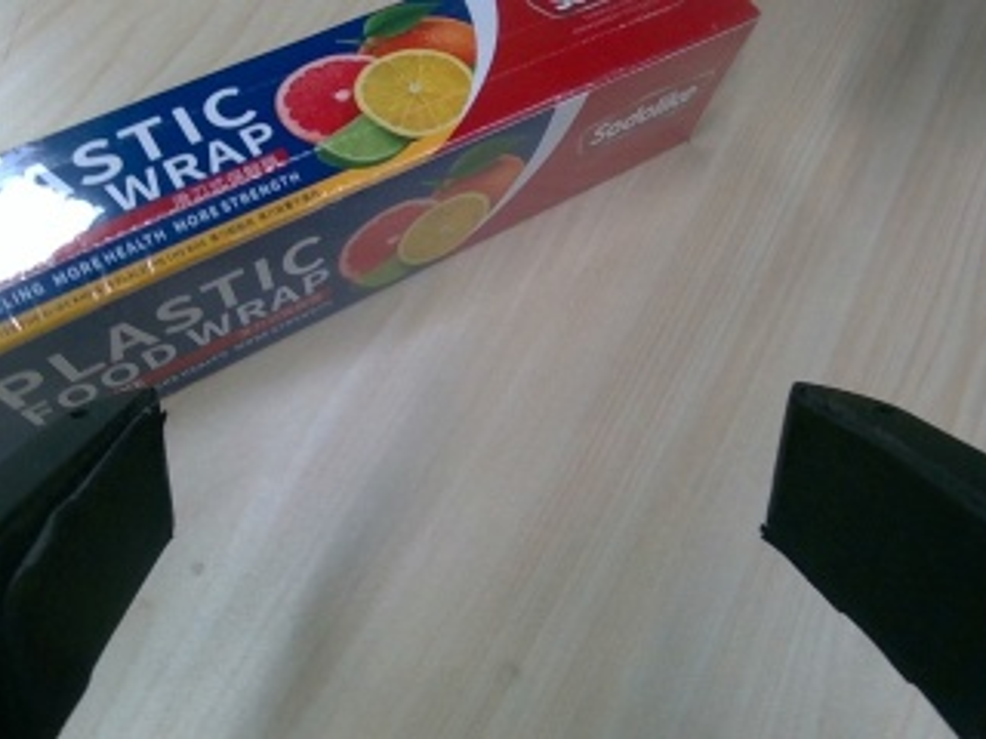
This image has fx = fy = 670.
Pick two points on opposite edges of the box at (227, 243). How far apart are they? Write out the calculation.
True size ≈ 7.1 cm
Edge pixels: (155, 96), (275, 339)
Size in the image = √((275 − 155)² + (339 − 96)²) = 271 px
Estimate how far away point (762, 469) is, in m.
0.19
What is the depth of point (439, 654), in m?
0.17
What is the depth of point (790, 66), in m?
0.25
